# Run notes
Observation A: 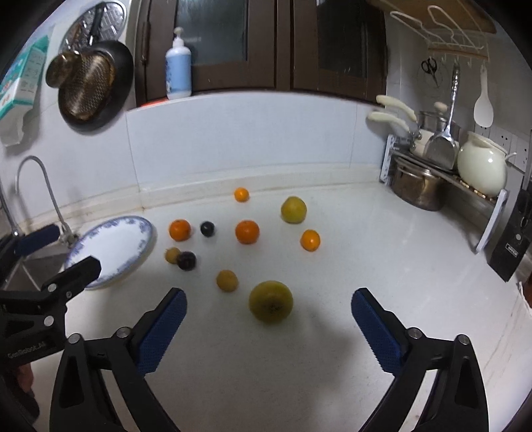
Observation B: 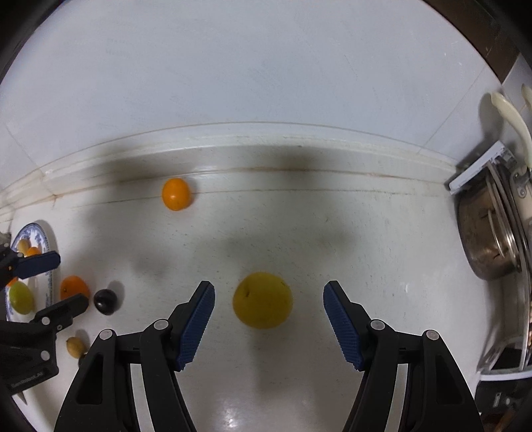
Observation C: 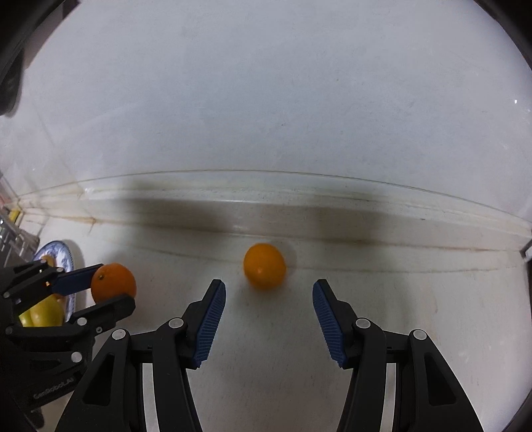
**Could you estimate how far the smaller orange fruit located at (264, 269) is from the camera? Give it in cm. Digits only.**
14.3

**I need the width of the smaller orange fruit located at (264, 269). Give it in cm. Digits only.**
3.2

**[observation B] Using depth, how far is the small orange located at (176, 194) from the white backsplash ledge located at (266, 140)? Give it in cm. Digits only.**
10.9

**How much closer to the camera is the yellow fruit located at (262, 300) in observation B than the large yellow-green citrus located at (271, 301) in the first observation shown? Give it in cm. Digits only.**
5.8

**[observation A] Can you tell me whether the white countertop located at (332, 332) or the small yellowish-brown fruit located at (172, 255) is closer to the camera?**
white countertop

